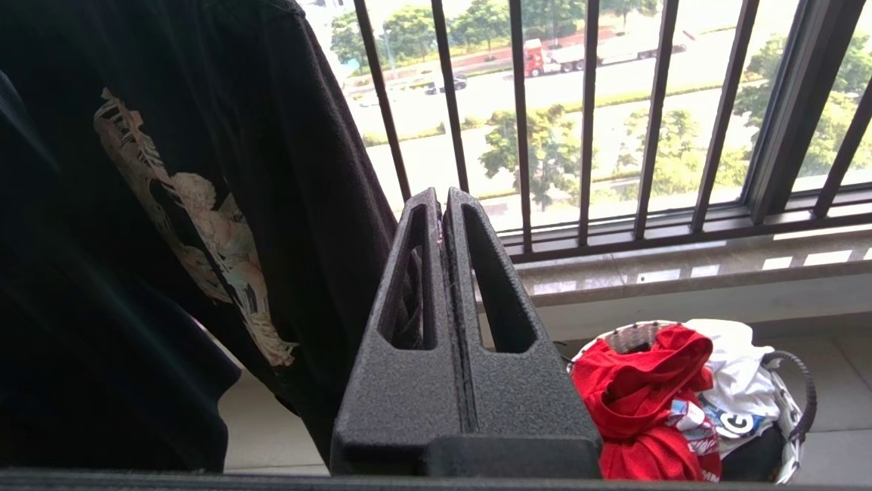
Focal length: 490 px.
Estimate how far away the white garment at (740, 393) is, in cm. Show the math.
Actual size ≈ 20.8 cm
Endpoints: (725, 320), (750, 439)
Apparent size = √((750 − 725)² + (439 − 320)²) = 122 px
Distance = focal length × actual size ÷ apparent size = 490 × 20.8 ÷ 122 = 83.5 cm
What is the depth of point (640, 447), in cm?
76.7
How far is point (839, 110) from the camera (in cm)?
95.6
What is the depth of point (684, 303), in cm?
115.2
